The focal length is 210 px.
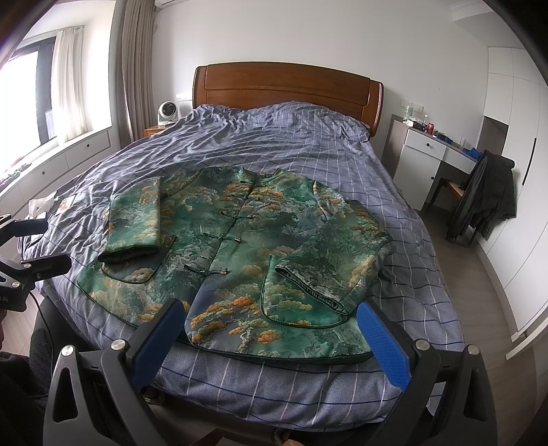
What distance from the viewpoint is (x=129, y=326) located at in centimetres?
29.3

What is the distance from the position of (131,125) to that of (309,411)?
2.77m

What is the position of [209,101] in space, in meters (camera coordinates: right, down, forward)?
(-0.609, -1.392, 1.779)

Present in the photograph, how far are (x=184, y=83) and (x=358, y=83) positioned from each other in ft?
6.18

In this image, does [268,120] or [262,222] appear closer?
[262,222]

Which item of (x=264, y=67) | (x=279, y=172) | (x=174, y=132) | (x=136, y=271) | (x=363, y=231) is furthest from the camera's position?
(x=264, y=67)

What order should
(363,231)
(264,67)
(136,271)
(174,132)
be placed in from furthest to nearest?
(264,67) → (174,132) → (363,231) → (136,271)

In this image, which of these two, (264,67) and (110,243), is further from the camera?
(264,67)

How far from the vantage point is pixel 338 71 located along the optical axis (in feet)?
4.70

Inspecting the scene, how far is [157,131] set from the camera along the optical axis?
1.77m

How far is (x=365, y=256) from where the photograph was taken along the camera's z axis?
37.1 centimetres

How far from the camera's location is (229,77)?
1624mm

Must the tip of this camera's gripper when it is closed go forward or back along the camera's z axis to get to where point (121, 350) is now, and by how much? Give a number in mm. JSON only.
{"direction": "back", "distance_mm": 68}

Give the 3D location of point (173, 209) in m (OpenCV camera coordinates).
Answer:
(-0.250, -0.072, 0.514)

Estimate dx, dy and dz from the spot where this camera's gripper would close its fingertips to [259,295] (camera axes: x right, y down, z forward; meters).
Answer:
(-0.017, 0.056, 0.199)

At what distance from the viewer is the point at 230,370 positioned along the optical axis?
26.4cm

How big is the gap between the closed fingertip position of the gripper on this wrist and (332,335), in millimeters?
199

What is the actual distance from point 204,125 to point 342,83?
1.30 metres

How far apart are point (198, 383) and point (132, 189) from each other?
0.52 meters

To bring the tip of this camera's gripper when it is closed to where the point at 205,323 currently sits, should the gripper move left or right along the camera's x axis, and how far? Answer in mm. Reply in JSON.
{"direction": "left", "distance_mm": 94}

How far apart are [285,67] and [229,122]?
2.707 feet

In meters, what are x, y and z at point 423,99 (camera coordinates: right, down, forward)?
(1.612, -1.440, 1.400)

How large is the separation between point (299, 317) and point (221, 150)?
34.56 inches

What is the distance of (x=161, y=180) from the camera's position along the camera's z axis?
2.014 feet

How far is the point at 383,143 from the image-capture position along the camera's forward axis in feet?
6.05

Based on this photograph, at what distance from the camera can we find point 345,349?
0.25 m

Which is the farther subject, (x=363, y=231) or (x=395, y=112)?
(x=395, y=112)
